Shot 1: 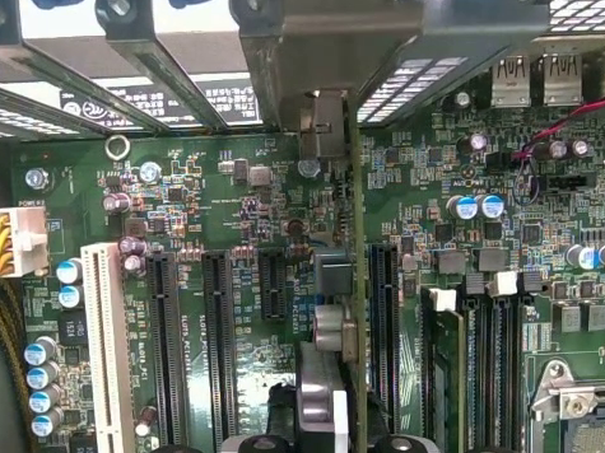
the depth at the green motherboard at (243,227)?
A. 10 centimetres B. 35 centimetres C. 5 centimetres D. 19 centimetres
D
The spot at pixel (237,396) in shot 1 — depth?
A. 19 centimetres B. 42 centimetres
A
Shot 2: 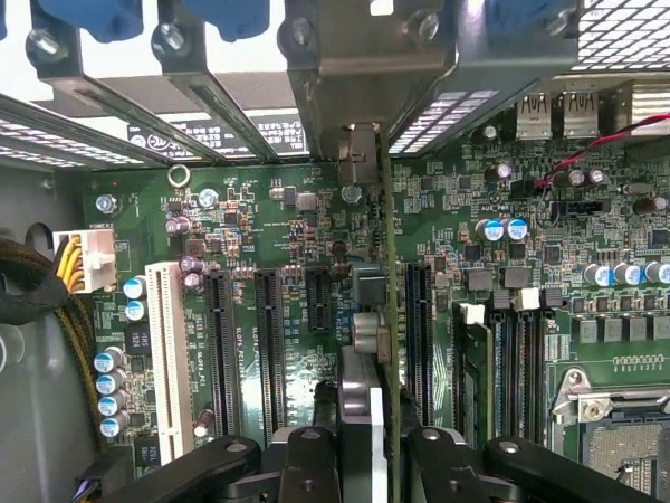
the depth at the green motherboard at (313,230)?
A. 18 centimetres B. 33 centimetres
A
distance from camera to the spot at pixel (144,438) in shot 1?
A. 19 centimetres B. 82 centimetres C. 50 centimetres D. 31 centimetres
A
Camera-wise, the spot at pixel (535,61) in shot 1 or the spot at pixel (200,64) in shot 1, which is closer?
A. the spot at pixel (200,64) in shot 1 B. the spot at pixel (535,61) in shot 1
A
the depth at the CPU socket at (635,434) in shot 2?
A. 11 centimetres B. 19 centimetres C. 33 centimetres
B
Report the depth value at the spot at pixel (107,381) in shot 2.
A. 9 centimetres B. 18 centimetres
B
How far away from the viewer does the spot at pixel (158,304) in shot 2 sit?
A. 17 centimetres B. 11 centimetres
A
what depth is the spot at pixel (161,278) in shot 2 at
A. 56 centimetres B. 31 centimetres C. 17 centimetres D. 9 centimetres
C
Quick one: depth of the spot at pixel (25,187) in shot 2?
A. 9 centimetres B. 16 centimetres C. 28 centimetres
B
